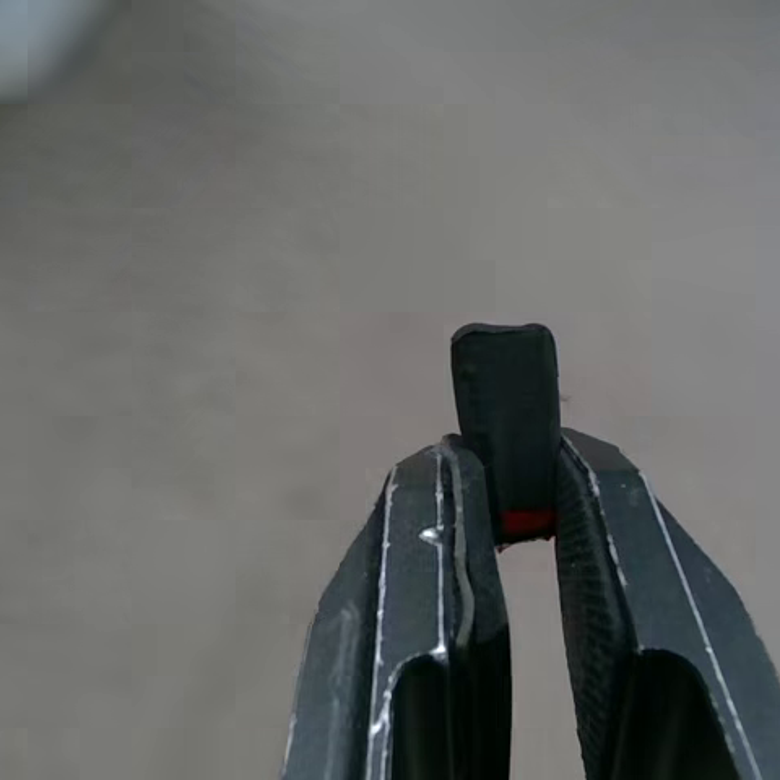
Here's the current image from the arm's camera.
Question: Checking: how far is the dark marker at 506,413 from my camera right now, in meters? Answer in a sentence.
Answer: The dark marker at 506,413 lies at roughly 0.093 meters from the camera.

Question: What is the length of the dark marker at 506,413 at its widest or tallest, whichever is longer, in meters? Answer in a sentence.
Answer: The longest visible dimension of the dark marker at 506,413 is 0.031 meters.

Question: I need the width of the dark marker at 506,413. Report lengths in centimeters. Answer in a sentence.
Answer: Edge to edge, the dark marker at 506,413 spans 1.4 centimeters.

